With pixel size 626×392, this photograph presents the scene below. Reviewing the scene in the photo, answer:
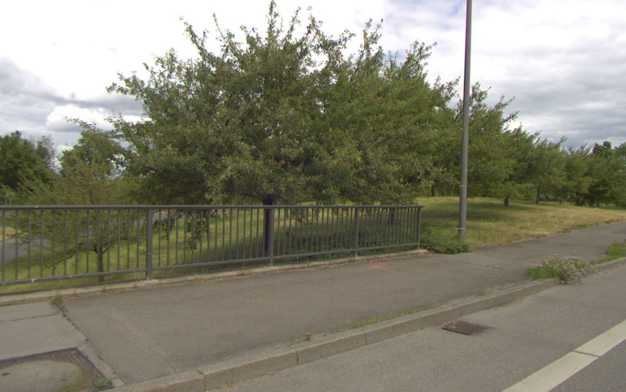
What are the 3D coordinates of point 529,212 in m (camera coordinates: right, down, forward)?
(12.57, 0.95, 28.19)

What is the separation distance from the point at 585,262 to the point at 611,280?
0.74m

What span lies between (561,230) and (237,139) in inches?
659

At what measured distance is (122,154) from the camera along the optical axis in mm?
11066

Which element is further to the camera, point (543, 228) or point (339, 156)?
point (543, 228)

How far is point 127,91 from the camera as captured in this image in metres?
12.6

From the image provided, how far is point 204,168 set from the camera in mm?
10139

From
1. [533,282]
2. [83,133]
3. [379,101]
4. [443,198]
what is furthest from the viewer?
[443,198]

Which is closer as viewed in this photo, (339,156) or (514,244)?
(339,156)

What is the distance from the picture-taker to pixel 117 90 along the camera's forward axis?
495 inches

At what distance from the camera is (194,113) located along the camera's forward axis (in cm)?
1186

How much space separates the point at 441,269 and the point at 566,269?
7.77ft

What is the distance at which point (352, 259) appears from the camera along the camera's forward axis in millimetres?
9104

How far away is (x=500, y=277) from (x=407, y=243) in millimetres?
2435

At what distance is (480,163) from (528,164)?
393 inches

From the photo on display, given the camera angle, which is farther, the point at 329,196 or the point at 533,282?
the point at 329,196

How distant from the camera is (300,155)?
11590 mm

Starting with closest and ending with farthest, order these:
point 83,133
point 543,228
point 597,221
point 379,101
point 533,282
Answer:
point 533,282, point 83,133, point 379,101, point 543,228, point 597,221

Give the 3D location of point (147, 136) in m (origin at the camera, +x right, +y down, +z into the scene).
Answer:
(-3.86, -1.32, 10.73)

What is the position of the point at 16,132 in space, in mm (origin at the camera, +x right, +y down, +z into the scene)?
(-49433, -10167, 75720)

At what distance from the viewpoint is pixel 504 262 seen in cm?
1007

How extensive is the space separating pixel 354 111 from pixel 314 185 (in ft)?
7.10

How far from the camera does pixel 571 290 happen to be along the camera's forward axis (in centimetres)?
821
